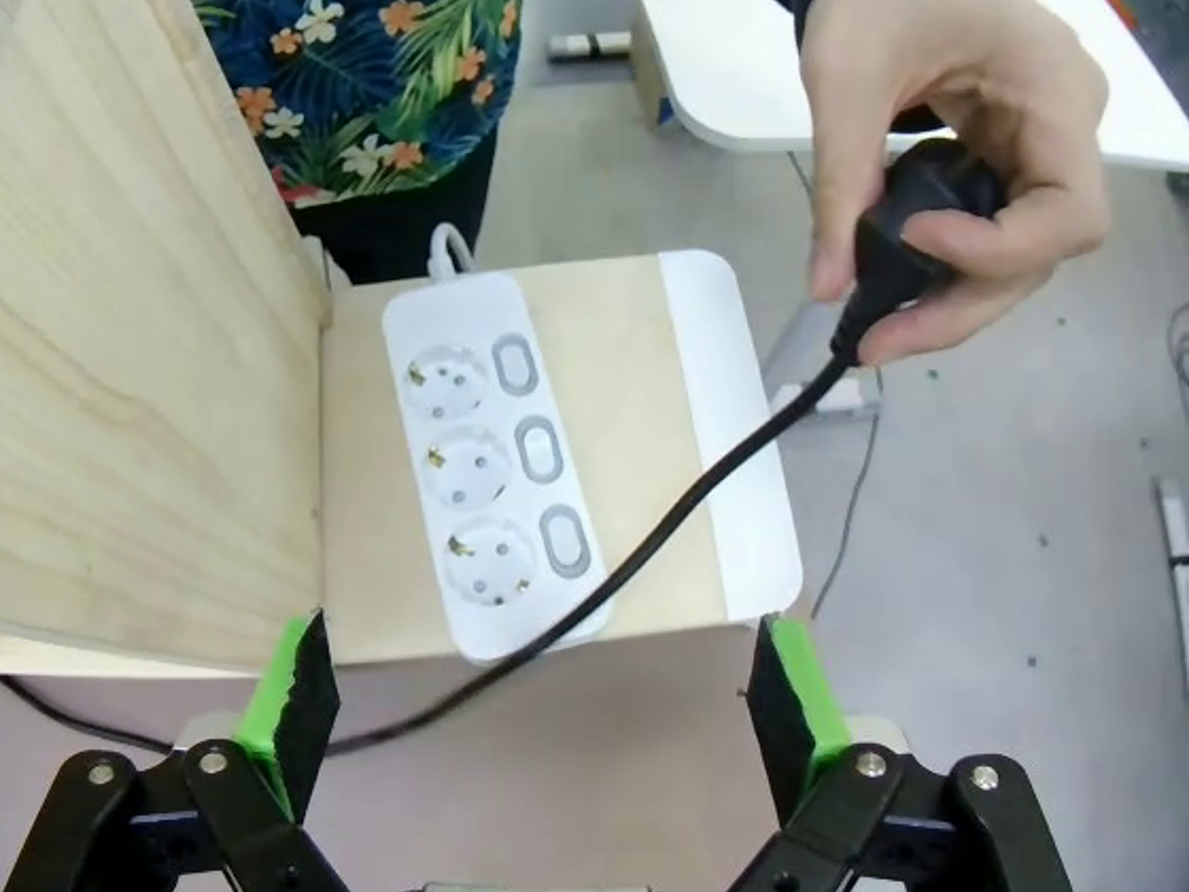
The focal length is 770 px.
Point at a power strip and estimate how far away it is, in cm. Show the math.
Pixel: (495, 457)
Edge pixels: (416, 484), (568, 443)
Apparent size = sqrt((568 - 416)**2 + (484 - 443)**2) = 157 px
Actual size ~ 6.8 cm
Depth = focal length * actual size / apparent size = 770 * 6.8 / 157 = 33.4 cm
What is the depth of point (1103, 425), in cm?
134.3
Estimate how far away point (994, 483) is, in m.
1.309
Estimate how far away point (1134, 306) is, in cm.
145.1
